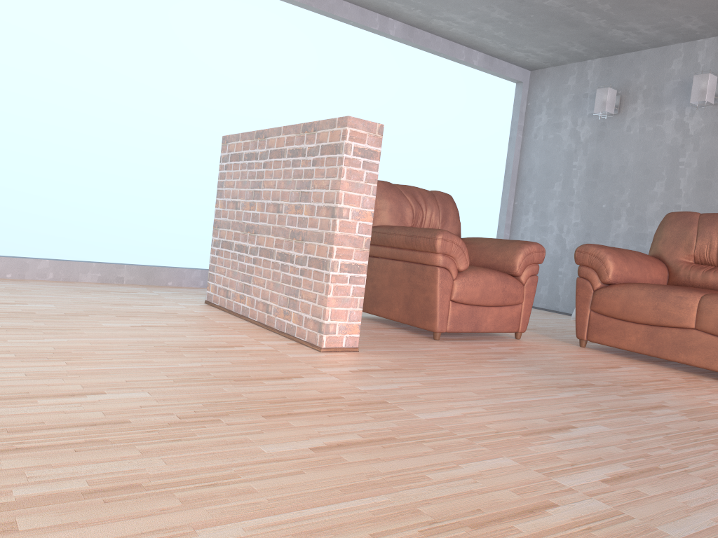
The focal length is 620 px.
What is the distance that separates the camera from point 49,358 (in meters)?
2.13

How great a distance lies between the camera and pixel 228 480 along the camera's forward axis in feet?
4.28

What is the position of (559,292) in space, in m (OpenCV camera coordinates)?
(1.97, 0.23, 6.11)

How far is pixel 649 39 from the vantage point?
208 inches

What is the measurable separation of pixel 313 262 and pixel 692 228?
2709mm

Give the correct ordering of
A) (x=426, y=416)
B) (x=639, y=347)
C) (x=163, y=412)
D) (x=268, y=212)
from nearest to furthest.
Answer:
(x=163, y=412) < (x=426, y=416) < (x=268, y=212) < (x=639, y=347)

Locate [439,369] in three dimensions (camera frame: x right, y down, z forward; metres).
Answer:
(0.35, 0.44, 2.71)

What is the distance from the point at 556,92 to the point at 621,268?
308 centimetres

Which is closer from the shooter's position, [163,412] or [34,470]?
[34,470]

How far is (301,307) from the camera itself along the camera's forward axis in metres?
2.96

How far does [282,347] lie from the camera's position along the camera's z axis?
281cm

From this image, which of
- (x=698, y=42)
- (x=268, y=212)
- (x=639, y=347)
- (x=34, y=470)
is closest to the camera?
(x=34, y=470)

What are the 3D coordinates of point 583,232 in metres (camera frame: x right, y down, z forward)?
(2.14, -0.35, 5.93)

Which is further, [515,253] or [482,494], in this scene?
[515,253]

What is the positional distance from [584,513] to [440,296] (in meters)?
2.14

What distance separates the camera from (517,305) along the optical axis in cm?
386

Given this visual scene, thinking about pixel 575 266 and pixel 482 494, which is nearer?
pixel 482 494

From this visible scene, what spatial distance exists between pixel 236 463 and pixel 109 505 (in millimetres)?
320

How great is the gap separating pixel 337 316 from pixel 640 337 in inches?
74.2

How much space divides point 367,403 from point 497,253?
217cm

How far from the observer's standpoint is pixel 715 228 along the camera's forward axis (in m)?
4.00

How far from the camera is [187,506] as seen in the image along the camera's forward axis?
1.17 meters

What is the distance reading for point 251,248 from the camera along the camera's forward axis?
11.3 ft
